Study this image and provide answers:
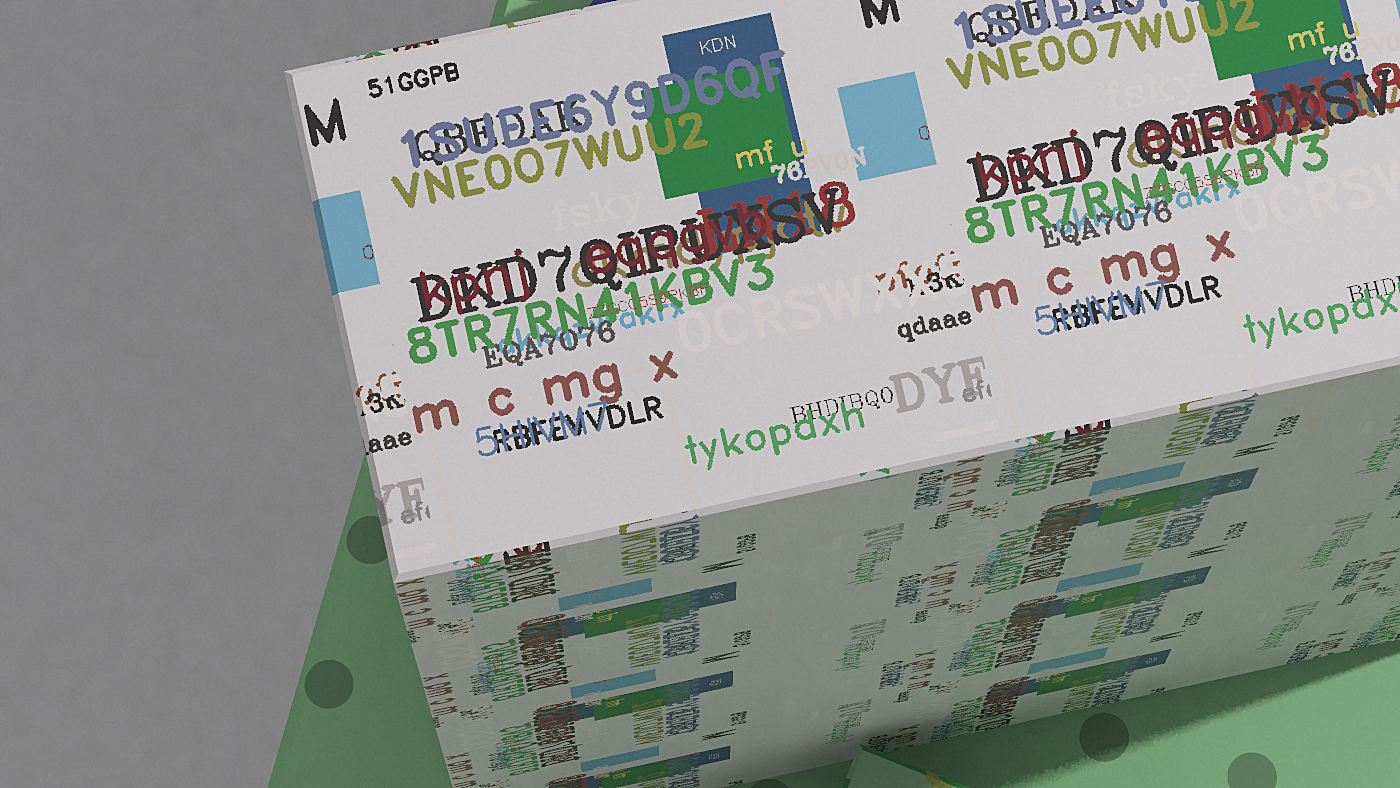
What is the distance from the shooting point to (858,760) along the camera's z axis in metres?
0.83

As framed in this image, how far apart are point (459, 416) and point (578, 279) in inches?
0.83

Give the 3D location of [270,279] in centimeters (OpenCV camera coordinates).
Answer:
(-13.8, -3.7, 181.7)

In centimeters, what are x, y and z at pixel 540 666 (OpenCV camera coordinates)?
(-2.0, 3.5, 72.1)

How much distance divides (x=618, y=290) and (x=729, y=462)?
0.02 m

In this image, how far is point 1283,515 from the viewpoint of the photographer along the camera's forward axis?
0.73m

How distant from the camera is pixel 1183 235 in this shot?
0.65 meters

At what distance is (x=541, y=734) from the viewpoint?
0.77m

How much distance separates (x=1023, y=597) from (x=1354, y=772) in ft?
0.42

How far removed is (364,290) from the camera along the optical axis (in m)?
0.65

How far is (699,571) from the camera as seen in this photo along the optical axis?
0.68 m

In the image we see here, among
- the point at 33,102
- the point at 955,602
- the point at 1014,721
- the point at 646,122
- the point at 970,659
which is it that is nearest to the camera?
the point at 646,122

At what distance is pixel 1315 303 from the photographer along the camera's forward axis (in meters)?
0.65

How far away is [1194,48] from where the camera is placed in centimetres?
65.9

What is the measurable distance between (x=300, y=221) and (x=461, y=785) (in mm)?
1029

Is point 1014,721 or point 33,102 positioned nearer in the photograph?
point 1014,721

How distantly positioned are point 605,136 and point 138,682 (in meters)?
1.15

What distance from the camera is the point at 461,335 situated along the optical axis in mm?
651

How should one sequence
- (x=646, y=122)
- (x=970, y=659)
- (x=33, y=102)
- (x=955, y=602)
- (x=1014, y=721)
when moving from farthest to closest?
(x=33, y=102) > (x=1014, y=721) > (x=970, y=659) > (x=955, y=602) > (x=646, y=122)

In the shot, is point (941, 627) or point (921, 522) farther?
point (941, 627)

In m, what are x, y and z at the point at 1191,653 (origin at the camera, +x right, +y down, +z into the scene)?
(0.072, 0.038, 0.833)

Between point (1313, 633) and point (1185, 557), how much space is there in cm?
9.6

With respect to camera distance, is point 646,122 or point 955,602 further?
point 955,602
